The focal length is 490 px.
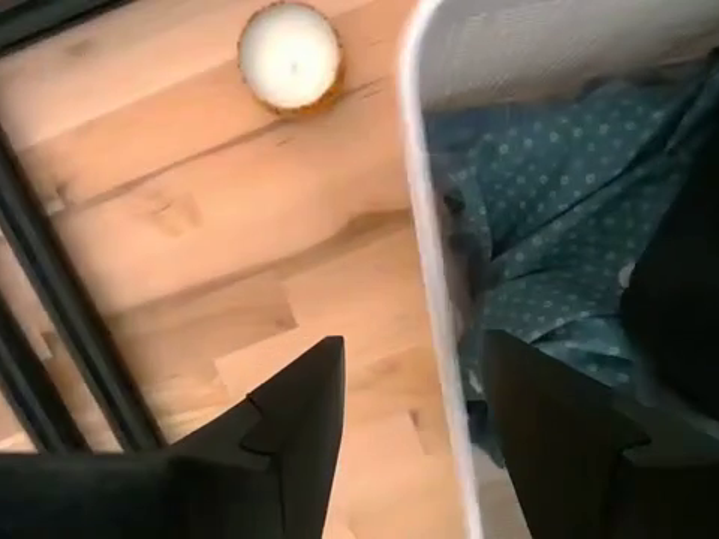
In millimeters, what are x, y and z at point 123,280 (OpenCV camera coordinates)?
(-159, 8, 333)

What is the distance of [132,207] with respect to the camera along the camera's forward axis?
324 millimetres

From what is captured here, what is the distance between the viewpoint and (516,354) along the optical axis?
9.1 cm

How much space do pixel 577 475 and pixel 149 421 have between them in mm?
341

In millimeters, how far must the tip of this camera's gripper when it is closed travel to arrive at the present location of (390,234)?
218

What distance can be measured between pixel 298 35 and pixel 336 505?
0.322 meters

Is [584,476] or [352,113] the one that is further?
[352,113]

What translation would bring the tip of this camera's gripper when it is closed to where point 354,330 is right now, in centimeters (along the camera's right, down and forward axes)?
(-1.7, 2.2, 22.6)

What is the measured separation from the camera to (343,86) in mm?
305

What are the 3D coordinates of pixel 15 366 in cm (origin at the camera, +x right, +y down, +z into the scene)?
(-23.3, 6.6, 33.4)

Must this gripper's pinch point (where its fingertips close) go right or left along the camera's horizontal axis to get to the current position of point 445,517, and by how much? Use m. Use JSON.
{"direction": "right", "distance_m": 0.052}

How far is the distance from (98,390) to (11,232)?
116 millimetres

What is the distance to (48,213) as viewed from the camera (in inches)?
12.81

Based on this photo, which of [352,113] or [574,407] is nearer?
[574,407]

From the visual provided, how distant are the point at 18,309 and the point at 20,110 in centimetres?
13.2

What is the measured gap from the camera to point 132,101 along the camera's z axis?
0.311 m

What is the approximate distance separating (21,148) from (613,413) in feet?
1.214

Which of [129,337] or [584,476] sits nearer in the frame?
[584,476]

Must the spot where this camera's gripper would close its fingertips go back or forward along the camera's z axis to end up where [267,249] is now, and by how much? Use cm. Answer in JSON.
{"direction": "forward", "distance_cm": 21.7}

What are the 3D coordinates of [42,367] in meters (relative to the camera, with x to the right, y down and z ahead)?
(-0.222, 0.069, 0.344)

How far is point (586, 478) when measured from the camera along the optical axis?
0.065 metres

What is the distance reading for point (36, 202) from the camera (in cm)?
32.1

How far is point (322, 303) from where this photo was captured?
1.089ft

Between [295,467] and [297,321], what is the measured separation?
0.273 meters

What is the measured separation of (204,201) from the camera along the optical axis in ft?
1.055
